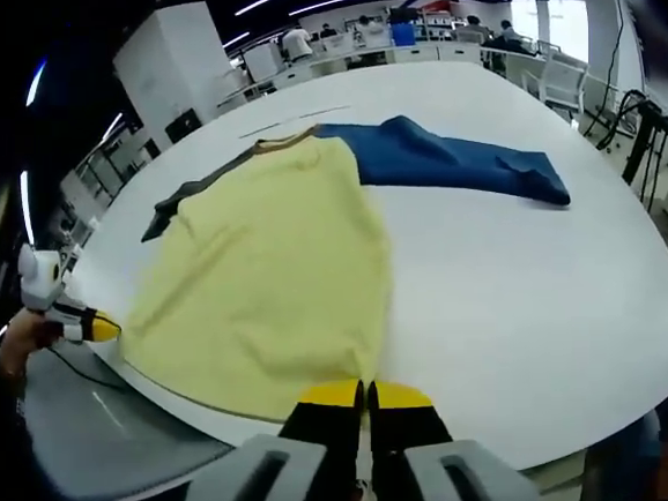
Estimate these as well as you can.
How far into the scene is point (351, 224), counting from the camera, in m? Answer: 0.198
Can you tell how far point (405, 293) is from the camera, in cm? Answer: 15.6
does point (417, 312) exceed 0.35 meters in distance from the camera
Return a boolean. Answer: False
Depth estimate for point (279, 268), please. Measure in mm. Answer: 191
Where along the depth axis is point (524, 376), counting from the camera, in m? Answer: 0.094
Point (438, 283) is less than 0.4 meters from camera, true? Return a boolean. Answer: True
